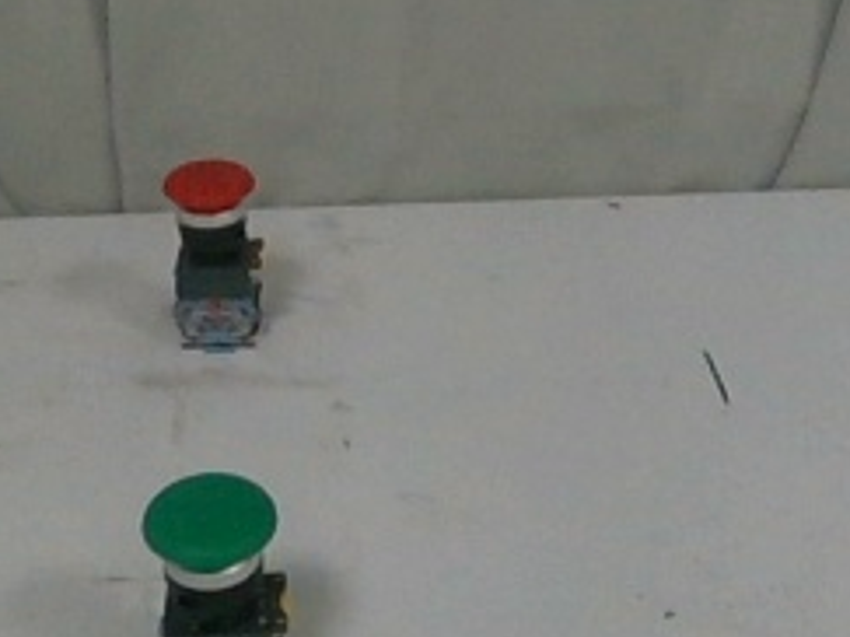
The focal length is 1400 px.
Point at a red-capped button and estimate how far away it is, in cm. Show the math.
Position in the image: (204, 187)
Opposite edges: (166, 187), (253, 187)
Apparent size = 253 - 166 = 87 px
Actual size ~ 3.7 cm
Depth = focal length * actual size / apparent size = 1400 * 3.7 / 87 = 59.5 cm
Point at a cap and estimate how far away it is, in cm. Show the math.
Position in the image: (215, 519)
Opposite edges: (145, 530), (274, 530)
Apparent size = 274 - 145 = 129 px
Actual size ~ 3.7 cm
Depth = focal length * actual size / apparent size = 1400 * 3.7 / 129 = 40.2 cm
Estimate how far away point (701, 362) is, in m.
0.595
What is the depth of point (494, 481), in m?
0.532
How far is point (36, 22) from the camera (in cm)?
64.2
